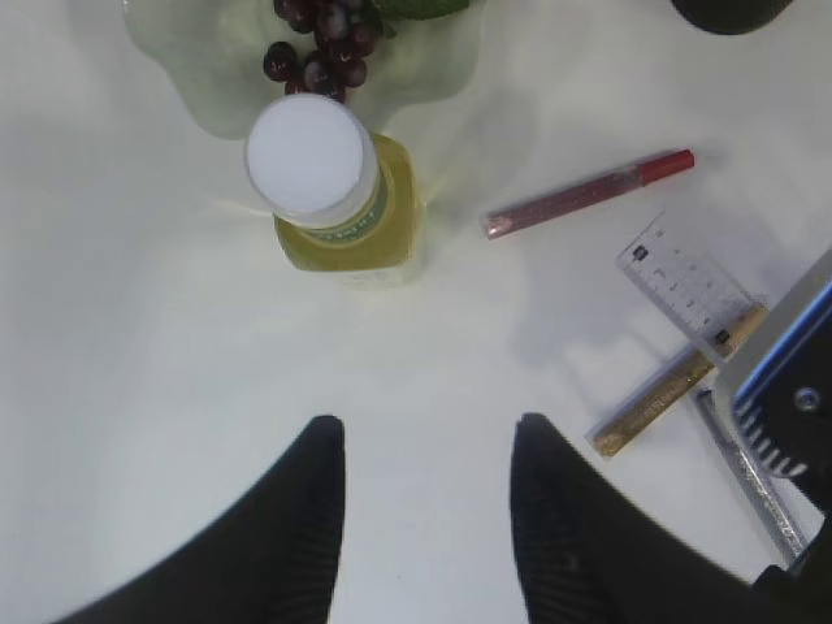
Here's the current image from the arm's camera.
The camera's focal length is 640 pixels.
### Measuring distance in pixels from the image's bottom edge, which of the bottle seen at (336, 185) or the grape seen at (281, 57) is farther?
the grape

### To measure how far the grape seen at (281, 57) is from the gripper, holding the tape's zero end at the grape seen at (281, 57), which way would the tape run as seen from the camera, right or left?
right

